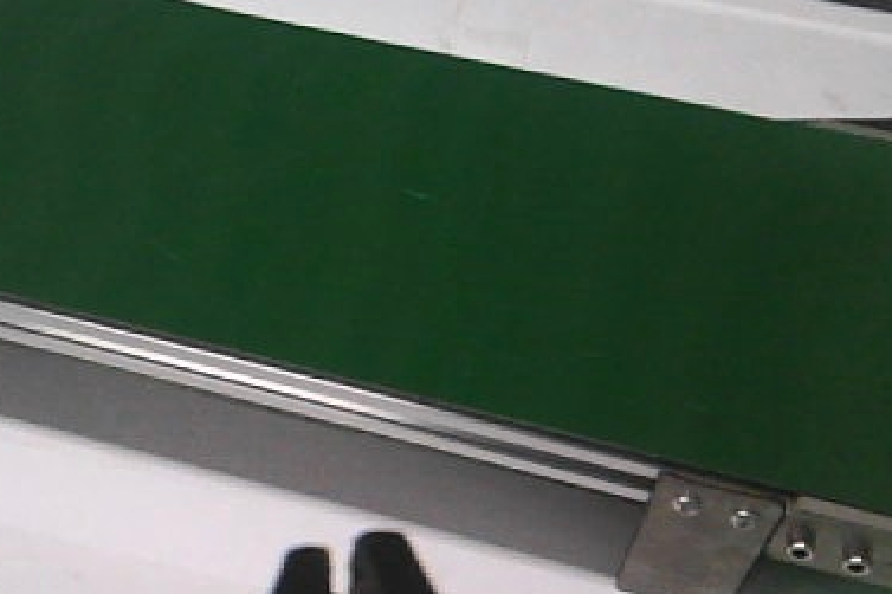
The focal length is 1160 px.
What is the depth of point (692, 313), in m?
0.353
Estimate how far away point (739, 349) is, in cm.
34.4
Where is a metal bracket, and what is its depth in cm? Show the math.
Position in the image: (699, 545)
Edges: (641, 526), (757, 558)
Apparent size = √((757 - 641)² + (558 - 526)²) = 120 px
Real size ≈ 3.3 cm
Distance = focal length × real size / apparent size = 1160 × 3.3 / 120 = 31.9 cm
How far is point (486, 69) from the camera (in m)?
0.418
